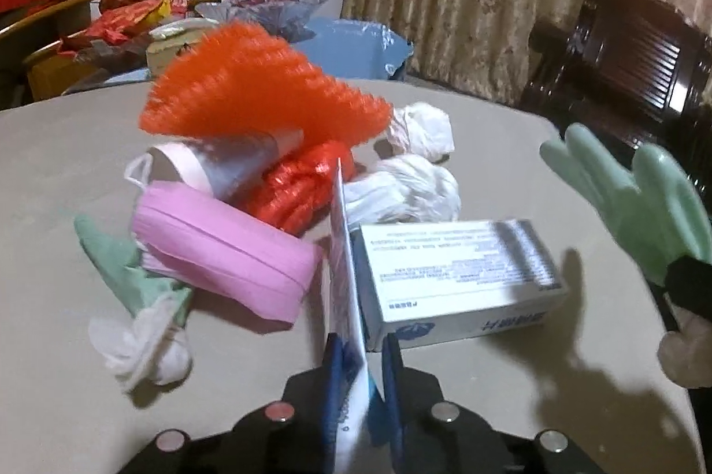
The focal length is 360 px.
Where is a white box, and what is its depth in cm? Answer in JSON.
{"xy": [447, 280], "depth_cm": 15.8}
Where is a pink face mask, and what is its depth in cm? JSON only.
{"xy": [196, 238], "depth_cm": 13.9}
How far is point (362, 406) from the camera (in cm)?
9.5
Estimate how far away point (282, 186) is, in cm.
19.2
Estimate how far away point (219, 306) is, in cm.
17.3
